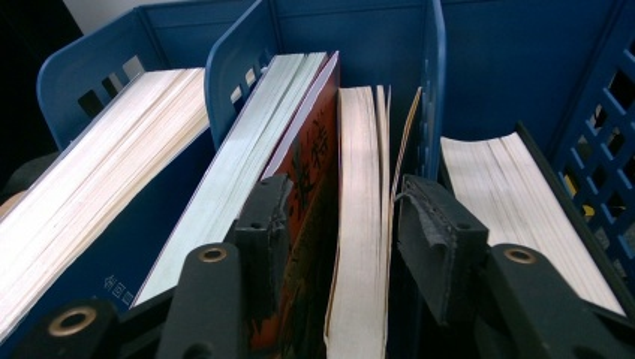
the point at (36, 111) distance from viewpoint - 131 cm.
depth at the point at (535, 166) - 14 cm.
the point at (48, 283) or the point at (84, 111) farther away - The point at (84, 111).
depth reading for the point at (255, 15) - 15 cm.
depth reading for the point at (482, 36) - 16 cm.
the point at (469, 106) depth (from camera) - 19 cm.
